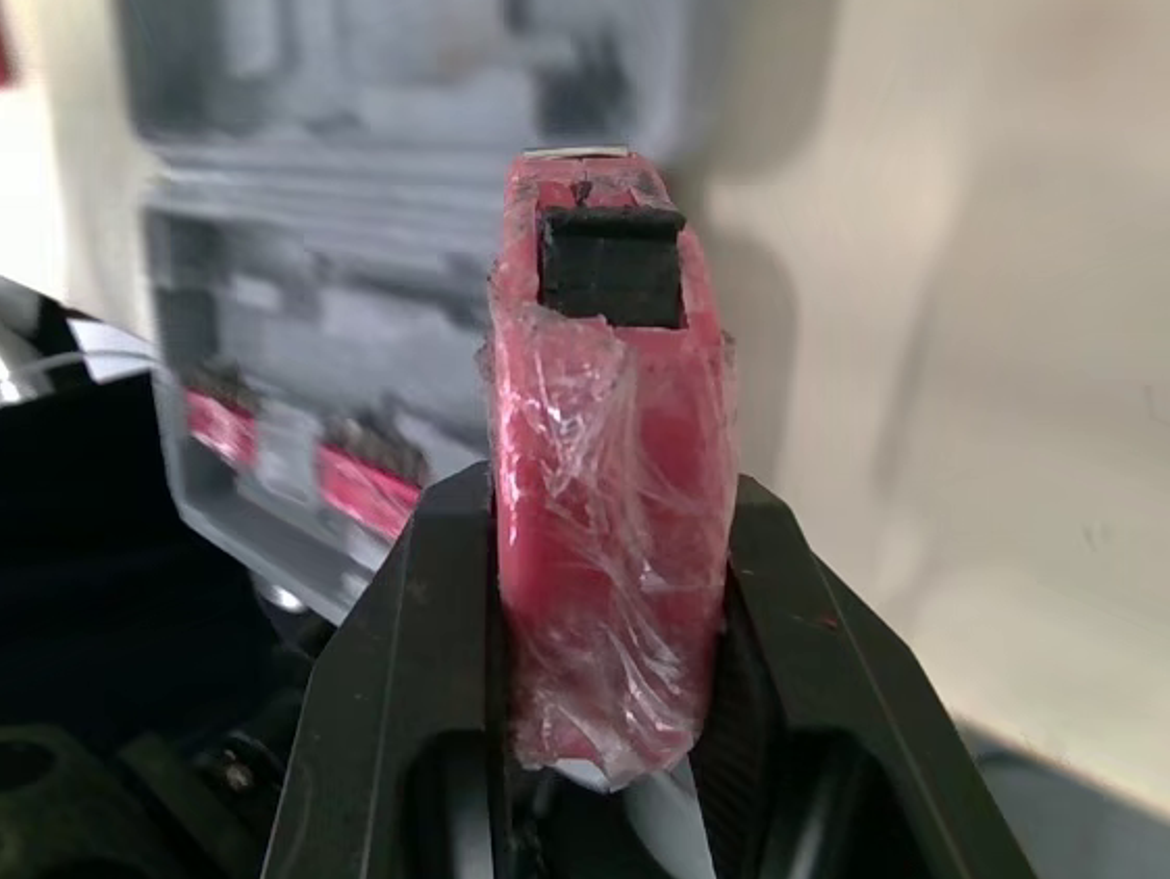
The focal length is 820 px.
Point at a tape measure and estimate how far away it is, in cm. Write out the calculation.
Location: (615, 440)
Endpoints: (493, 475), (734, 462)
Apparent size = √((734 - 493)² + (475 - 462)²) = 241 px
Real size ≈ 1.9 cm
Depth = focal length × real size / apparent size = 820 × 1.9 / 241 = 6.5 cm
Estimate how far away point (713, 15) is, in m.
0.127
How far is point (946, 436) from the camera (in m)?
0.129
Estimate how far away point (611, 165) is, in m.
0.091
